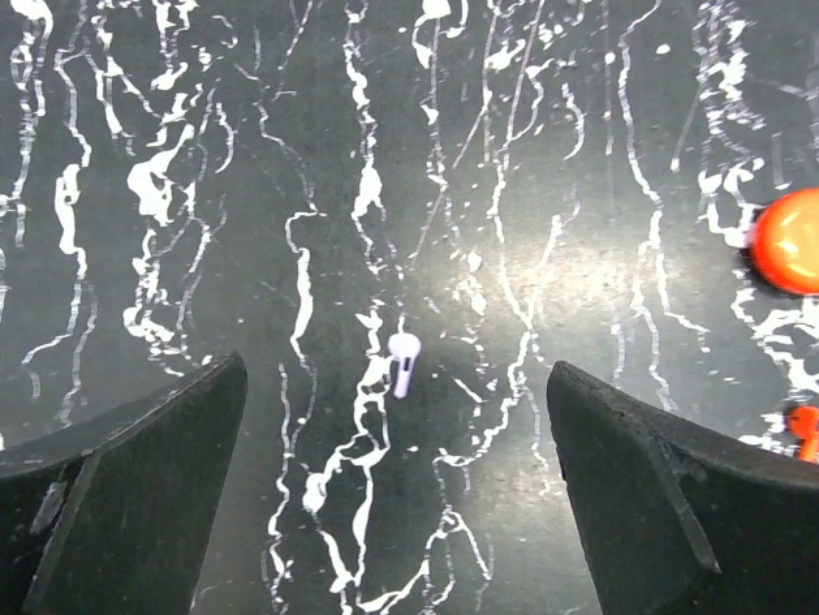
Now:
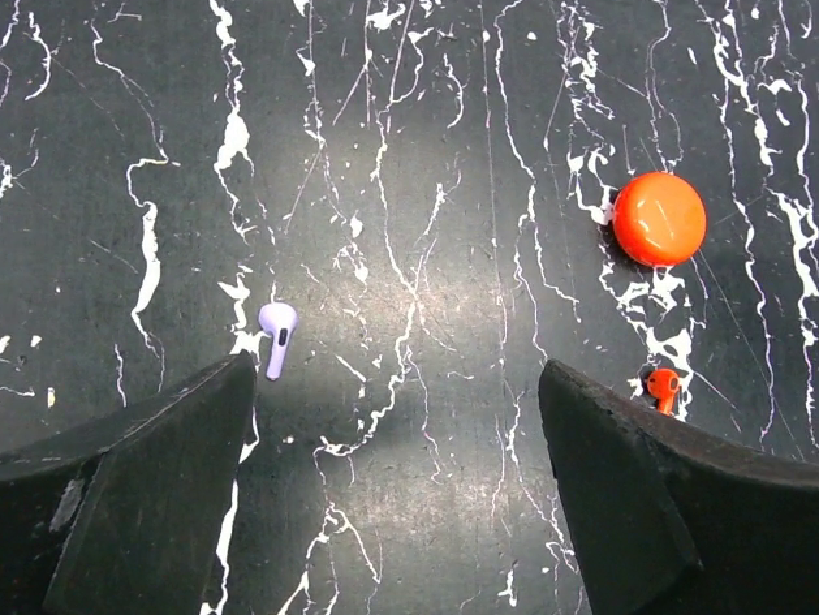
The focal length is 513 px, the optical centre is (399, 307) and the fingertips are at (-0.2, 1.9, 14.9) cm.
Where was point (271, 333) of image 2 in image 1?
[398, 359]
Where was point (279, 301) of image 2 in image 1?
[405, 330]
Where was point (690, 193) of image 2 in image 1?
out of view
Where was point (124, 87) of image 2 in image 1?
[283, 154]
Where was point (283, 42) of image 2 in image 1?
[409, 96]
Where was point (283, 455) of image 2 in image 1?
[408, 461]
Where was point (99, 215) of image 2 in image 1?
[267, 261]
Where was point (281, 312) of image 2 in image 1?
[407, 340]
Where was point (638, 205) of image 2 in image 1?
[781, 226]
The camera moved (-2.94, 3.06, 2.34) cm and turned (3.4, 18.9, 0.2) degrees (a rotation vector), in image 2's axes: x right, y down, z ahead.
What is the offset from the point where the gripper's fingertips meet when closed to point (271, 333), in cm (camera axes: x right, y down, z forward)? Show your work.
In image 1: (398, 359)
Lens distortion: small
Without the rotation = (398, 359) rotated by (-3.4, -18.9, -0.2) degrees = (222, 395)
Parallax in y = 395 - 333 = 62 px
Pixels from centre = 395 - 307 = 88 px
Depth = (focal length * move down - pixels from centre * move ahead) / parallax = (513 * 3.06 - 88 * 2.34) / 62 = (1569.78 - 205.92) / 62 = 1363.86 / 62 = 22.0 cm
Right of the camera = (x - centre x) * depth / focal length = (271 - 399) * 22.0 / 513 = -5.5 cm
Down from the camera = (y - centre y) * depth / focal length = (333 - 307) * 22.0 / 513 = 1.1 cm
Offset = (right, down, depth) - fingertips = (-5.5, 1.1, 22.0) - (-0.2, 1.9, 14.9) = (-5.3, -0.8, 7.1) cm
Between the fingers? no
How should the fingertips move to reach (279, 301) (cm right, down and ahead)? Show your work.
In image 1: (405, 330)
Lens distortion: small
Without the rotation = (405, 330) rotated by (-3.4, -18.9, -0.2) degrees = (230, 363)
Parallax in y = 363 - 301 = 62 px
Pixels from centre = 363 - 307 = 56 px
Depth = (focal length * move down - pixels from centre * move ahead) / parallax = (513 * 3.06 - 56 * 2.34) / 62 = (1569.78 - 131.04) / 62 = 1438.74 / 62 = 23.2 cm
Right of the camera = (x - centre x) * depth / focal length = (279 - 399) * 23.2 / 513 = -5.4 cm
Down from the camera = (y - centre y) * depth / focal length = (301 - 307) * 23.2 / 513 = -0.3 cm
Offset = (right, down, depth) - fingertips = (-5.4, -0.3, 23.2) - (-0.2, 1.9, 14.9) = (-5.2, -2.2, 8.3) cm
Between the fingers? no
